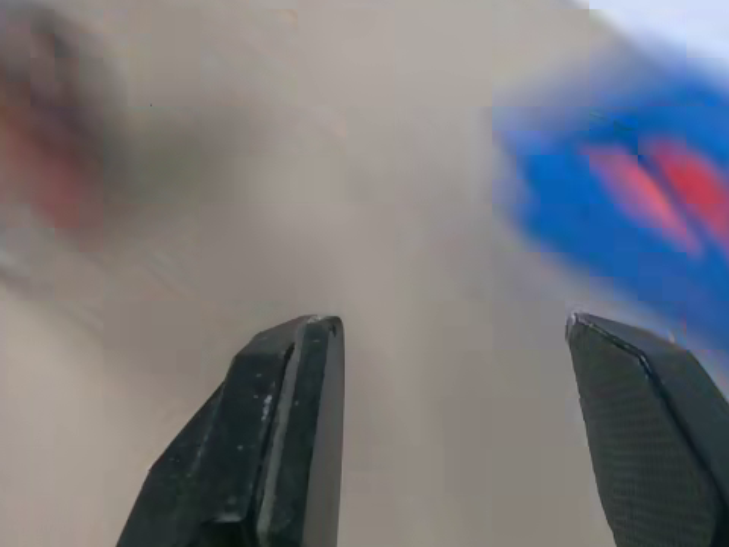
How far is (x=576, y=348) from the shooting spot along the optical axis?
9.9cm

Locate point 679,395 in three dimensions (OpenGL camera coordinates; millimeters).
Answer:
(37, -14, -67)

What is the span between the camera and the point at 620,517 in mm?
78

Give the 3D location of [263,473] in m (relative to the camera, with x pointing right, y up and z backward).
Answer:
(-0.010, -0.020, -0.061)

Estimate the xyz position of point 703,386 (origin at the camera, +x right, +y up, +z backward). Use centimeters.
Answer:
(4.1, -1.4, -6.8)

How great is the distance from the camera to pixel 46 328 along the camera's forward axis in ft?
0.82

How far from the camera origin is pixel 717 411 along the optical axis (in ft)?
0.21

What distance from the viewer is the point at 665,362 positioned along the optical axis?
0.237ft

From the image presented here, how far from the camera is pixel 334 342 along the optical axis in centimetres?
8.7

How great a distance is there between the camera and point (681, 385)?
2.69 inches

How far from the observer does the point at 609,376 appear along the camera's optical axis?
0.269 feet

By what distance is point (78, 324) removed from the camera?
10.05 inches
